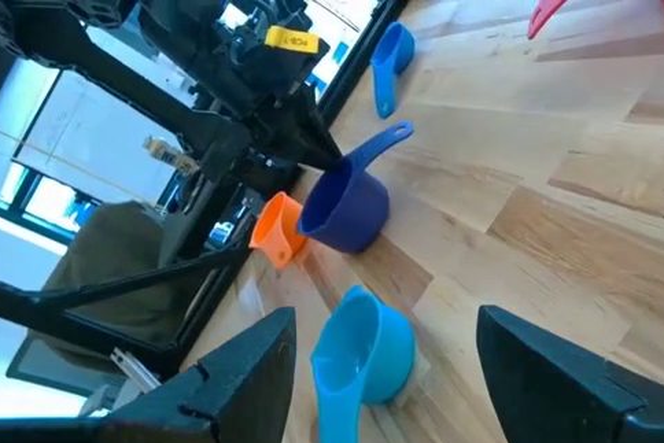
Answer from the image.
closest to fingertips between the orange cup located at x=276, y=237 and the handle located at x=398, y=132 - The handle.
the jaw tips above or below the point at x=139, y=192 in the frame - Below.
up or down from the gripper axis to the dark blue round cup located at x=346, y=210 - Down.
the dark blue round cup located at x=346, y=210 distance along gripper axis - 28.0 cm.
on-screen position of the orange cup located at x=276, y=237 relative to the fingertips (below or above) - Above.
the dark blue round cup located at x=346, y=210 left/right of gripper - Left.
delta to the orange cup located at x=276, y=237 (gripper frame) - Left by 9.6 cm, down by 11.5 cm, forward by 39.3 cm.
